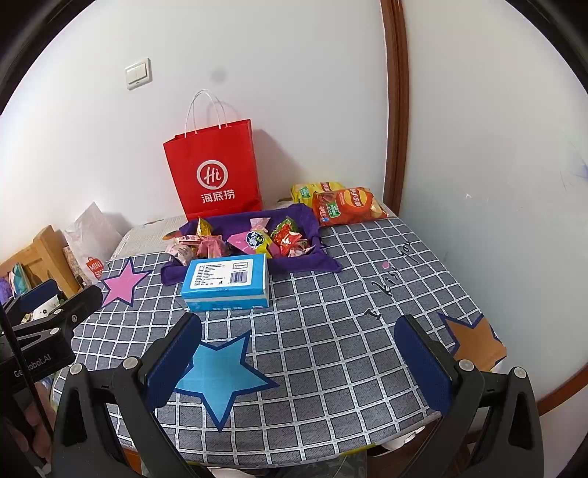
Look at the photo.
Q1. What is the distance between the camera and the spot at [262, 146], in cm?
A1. 63.3 cm

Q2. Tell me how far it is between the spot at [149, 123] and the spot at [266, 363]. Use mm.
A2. 711 mm

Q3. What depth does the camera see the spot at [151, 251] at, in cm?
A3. 54.6 cm

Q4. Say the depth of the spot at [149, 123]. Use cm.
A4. 49.5 cm

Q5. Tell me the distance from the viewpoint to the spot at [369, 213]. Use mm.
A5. 575 mm

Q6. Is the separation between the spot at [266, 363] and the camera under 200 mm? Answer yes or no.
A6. No

